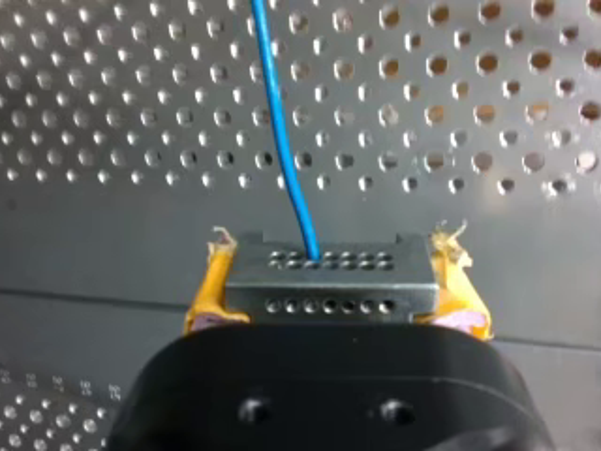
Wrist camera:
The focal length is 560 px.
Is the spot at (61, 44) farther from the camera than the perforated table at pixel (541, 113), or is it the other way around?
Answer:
spot at (61, 44)
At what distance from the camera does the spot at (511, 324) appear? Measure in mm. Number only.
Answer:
250
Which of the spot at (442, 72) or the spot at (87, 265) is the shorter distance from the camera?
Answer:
spot at (442, 72)
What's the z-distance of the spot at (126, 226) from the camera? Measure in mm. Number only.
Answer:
310
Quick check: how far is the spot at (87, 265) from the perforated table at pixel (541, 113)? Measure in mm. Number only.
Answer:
247
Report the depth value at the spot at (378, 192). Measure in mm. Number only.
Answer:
259
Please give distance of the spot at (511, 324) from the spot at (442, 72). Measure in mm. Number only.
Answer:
115
